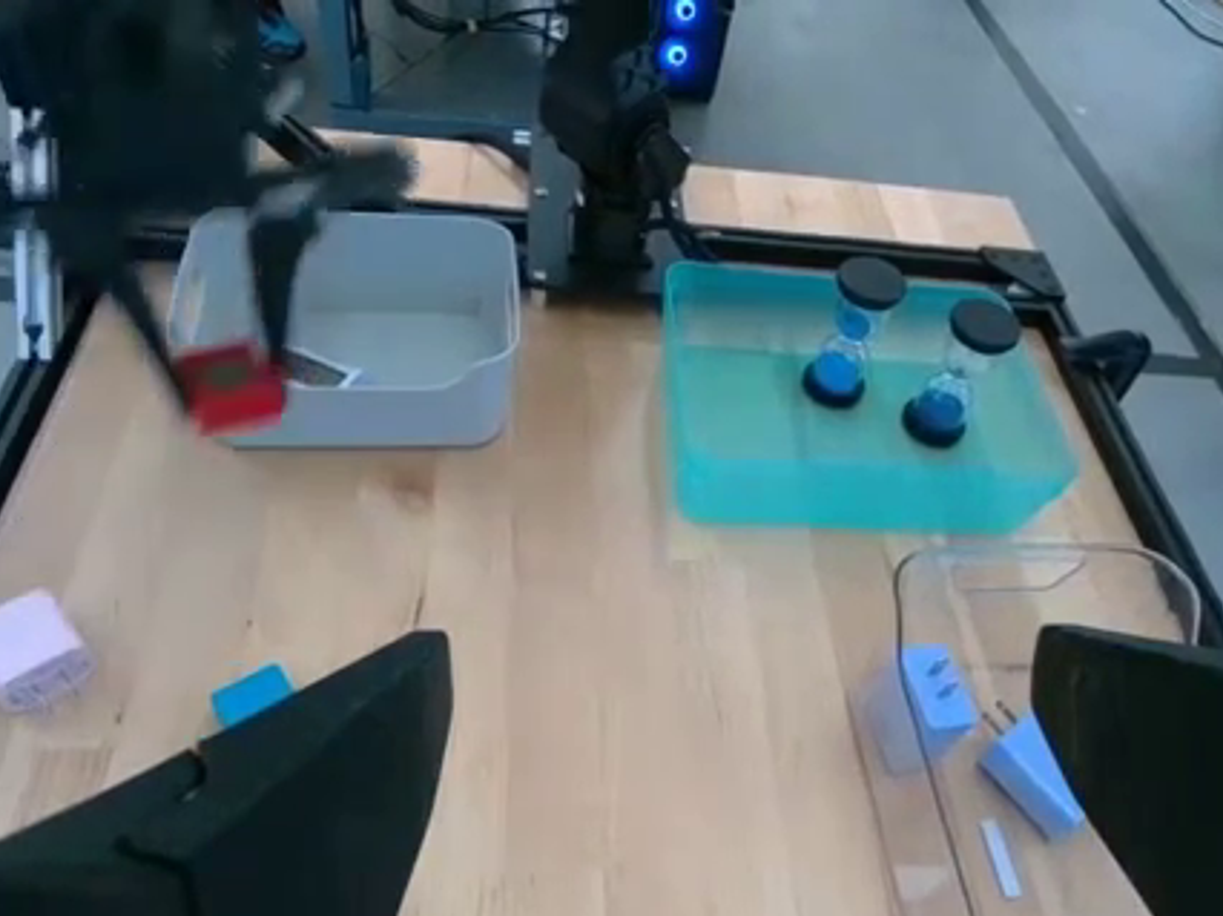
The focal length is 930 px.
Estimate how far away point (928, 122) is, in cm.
276.8
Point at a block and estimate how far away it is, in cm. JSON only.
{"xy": [24, 644], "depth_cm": 44.4}
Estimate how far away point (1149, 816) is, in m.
0.087
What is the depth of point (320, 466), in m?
0.569
